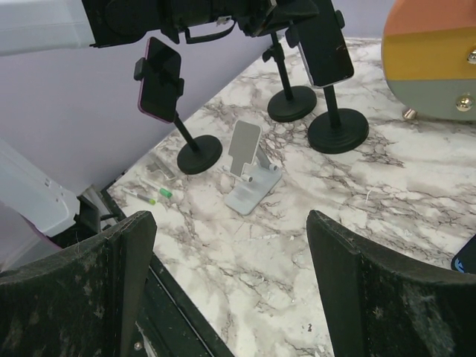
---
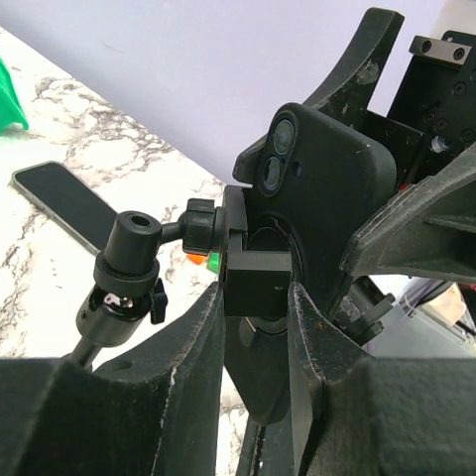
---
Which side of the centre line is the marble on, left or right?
Left
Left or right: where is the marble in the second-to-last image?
Right
